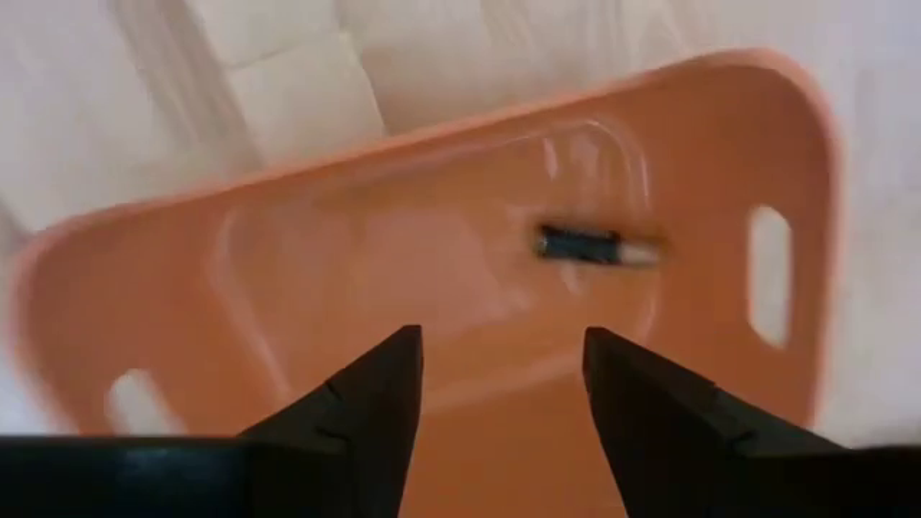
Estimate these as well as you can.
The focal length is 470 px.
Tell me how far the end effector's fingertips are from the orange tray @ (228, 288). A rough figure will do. 12 cm
